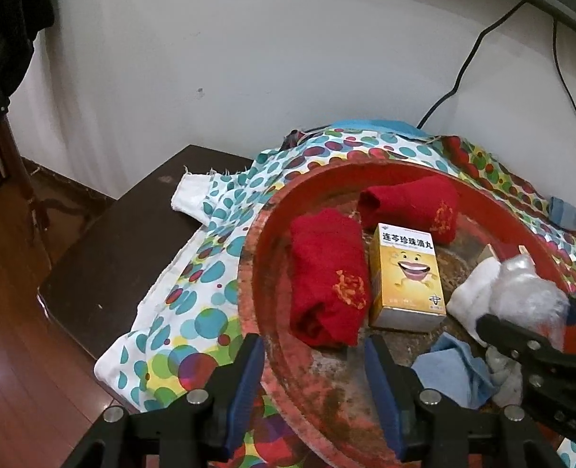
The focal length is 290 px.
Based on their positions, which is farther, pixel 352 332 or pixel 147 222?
pixel 147 222

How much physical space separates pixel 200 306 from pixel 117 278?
26.9 cm

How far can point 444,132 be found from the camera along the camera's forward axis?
410mm

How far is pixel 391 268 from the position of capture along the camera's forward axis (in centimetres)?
20.5

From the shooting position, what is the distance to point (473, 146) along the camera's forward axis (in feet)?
1.221

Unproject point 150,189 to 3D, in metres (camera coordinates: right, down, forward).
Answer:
(-0.279, -0.095, 0.540)

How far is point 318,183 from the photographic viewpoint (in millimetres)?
277

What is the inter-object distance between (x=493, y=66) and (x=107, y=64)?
3.005 ft

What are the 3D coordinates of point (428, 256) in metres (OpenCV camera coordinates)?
(0.113, 0.016, 0.217)

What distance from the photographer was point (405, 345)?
0.631 feet

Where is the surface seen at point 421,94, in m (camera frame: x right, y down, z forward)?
(0.206, -0.228, 0.392)

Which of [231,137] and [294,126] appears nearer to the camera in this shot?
[294,126]

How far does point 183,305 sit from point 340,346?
12.3cm

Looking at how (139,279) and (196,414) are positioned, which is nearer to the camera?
(196,414)

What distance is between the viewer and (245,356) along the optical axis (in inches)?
3.79

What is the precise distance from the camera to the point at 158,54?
0.545m

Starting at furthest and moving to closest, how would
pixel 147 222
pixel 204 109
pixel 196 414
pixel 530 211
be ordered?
pixel 204 109, pixel 147 222, pixel 530 211, pixel 196 414

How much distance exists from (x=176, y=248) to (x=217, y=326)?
27.5 centimetres

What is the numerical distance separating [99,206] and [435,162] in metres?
1.300

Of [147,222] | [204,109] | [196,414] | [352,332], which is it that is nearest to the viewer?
[196,414]

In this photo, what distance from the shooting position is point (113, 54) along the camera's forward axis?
0.588 meters

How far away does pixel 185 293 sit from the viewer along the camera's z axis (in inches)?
9.09

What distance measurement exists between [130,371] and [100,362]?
0.174ft
